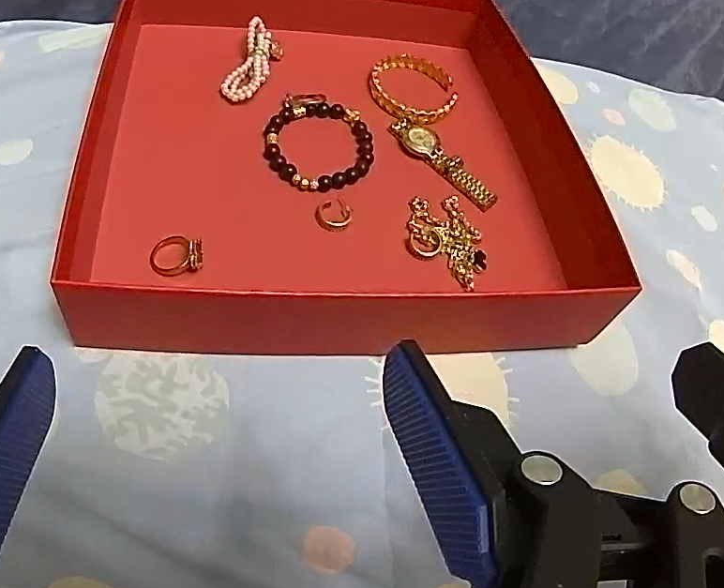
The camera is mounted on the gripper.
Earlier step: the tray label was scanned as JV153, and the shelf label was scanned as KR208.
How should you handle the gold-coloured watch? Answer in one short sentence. Grip it gently by the band and avoid pressing on the watch face.
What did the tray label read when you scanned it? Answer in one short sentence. The tray label read JV153.
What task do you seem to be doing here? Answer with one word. Sorting
Depth reading at the box at (341, 321)? (Unit: m) Reply in plain English. The distance between the camera and the box at (341, 321) comes out to 0.217 m.
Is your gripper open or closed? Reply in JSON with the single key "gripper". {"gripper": "open"}
If you measured from the camera, how much farther would the point at (530, 138) be than the point at (48, 451)? (Unit: m) Reply in plain English. The range offset of the point at (530, 138) beyond the point at (48, 451) is 0.135 m.
